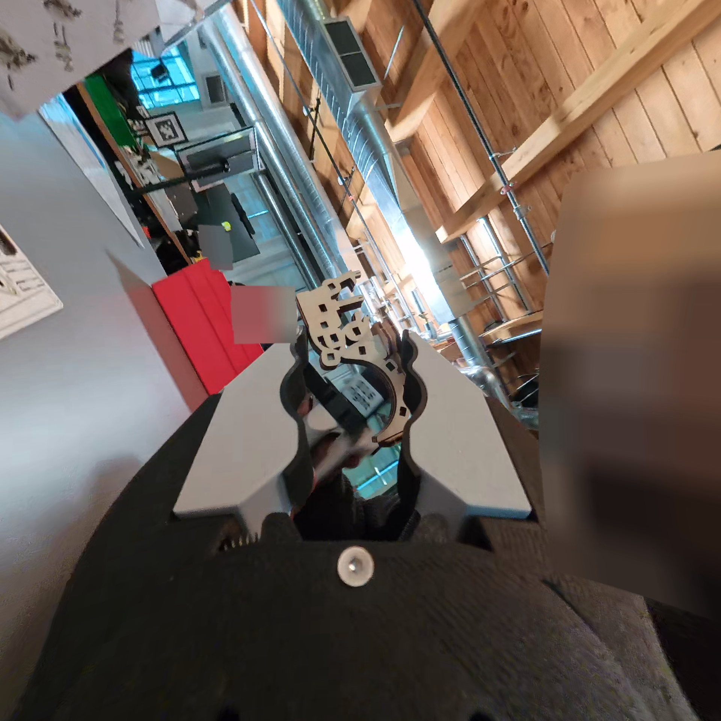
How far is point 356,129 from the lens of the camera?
2856mm

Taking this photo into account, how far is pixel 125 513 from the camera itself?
0.201ft

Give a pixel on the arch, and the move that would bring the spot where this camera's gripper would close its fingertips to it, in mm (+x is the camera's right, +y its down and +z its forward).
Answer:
(392, 390), offset (16, 29, -2)

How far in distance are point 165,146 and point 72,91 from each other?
1.314m

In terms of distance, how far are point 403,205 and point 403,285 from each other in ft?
6.419

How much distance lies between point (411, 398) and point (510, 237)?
11.282 ft

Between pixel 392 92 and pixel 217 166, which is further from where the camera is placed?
pixel 392 92

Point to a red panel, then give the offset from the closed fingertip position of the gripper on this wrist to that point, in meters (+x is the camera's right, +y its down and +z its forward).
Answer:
(195, 320), offset (-0.254, -0.048, 0.313)

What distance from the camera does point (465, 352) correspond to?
3.089 m

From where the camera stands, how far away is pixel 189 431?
3.16 inches

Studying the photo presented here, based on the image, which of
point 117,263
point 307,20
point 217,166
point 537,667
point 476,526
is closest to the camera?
point 537,667

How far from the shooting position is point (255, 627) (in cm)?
4.3

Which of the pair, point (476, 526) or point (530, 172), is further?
point (530, 172)

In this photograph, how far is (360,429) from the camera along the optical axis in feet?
0.759

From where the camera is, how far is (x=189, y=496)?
0.065 meters

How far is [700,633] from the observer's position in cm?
22.1

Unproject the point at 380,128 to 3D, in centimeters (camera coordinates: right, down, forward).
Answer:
(19.0, -214.9, 280.8)

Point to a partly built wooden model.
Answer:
(343,328)

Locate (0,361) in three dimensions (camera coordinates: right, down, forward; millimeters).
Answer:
(-144, 0, 121)

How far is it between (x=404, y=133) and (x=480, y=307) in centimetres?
210.4
